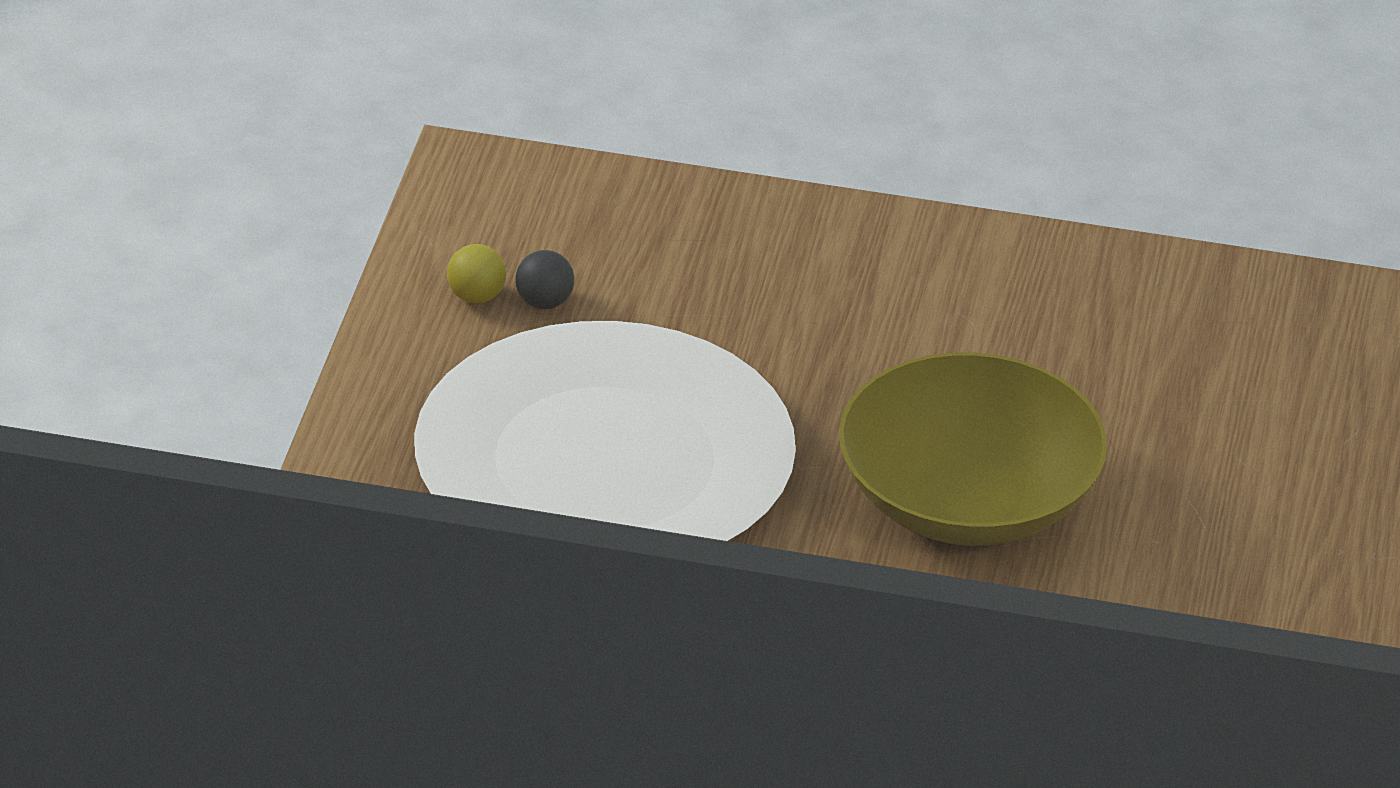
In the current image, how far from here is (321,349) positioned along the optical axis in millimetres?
4639

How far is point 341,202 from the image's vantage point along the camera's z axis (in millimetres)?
4794

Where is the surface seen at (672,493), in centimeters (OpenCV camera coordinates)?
(-1.8, 6.4, 354.2)

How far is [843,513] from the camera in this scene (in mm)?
3537

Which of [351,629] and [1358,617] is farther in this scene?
[1358,617]

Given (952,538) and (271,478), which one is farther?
(952,538)

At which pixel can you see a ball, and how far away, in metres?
(476,273), 3.665 metres

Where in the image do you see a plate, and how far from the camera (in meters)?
[610,429], 3.589 meters

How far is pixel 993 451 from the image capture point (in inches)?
140.93

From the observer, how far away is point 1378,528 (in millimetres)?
3539

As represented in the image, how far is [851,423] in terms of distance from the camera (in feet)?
11.606

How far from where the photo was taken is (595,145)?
4866 mm

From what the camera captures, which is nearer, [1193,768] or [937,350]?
[1193,768]

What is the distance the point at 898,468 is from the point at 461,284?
0.331 meters

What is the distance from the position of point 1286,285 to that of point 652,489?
487mm

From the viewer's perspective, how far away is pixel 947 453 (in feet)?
11.738

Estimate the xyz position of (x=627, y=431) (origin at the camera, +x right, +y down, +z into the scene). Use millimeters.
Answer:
(-47, 25, 3588)

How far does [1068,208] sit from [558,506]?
4.492ft

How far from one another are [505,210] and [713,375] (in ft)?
0.777
